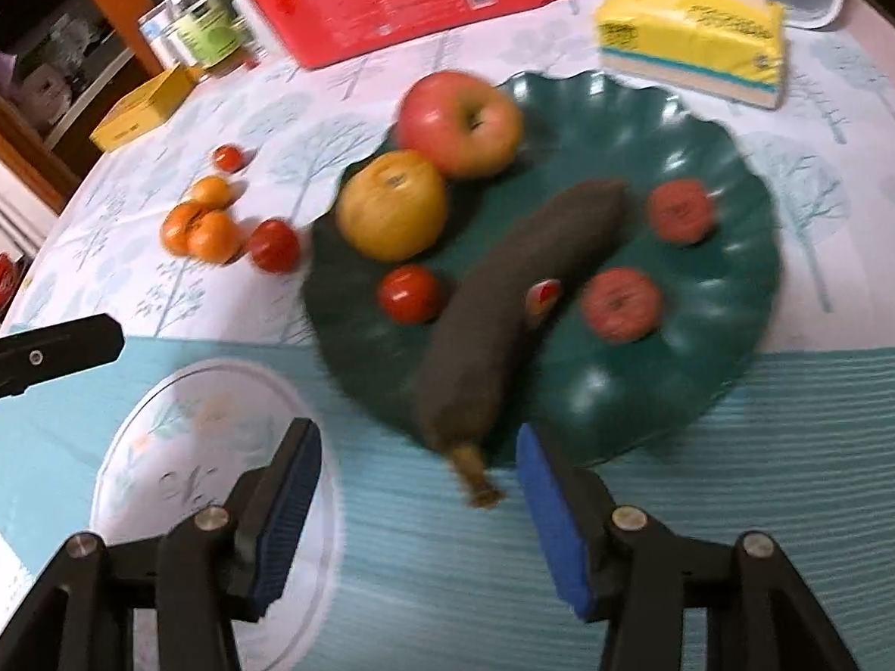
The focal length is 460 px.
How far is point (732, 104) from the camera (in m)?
0.23
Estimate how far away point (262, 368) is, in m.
0.25
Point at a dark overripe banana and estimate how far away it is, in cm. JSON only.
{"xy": [508, 302], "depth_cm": 18.0}
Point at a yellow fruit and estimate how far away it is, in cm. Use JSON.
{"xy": [392, 202], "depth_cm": 21.5}
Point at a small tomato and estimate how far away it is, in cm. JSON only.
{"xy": [411, 293], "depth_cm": 21.1}
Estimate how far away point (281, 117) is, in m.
0.41
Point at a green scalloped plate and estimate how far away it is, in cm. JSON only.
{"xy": [731, 151], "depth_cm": 18.9}
